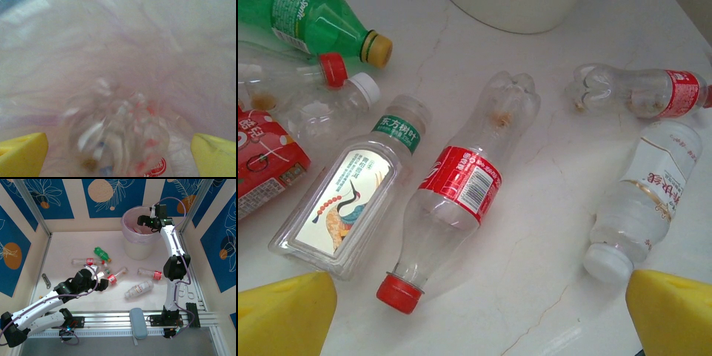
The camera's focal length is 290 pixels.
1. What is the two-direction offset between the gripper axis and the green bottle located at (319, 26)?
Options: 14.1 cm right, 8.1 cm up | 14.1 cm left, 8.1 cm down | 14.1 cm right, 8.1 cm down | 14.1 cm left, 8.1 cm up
14.1 cm left, 8.1 cm up
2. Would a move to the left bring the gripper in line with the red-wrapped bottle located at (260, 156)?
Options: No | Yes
Yes
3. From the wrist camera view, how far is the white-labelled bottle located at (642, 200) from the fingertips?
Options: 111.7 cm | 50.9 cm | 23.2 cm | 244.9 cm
23.2 cm
